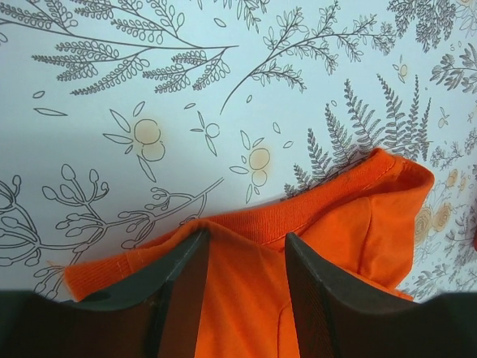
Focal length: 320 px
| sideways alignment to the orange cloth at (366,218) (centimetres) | 7.5 right |
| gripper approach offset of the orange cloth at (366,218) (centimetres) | 3.4 |
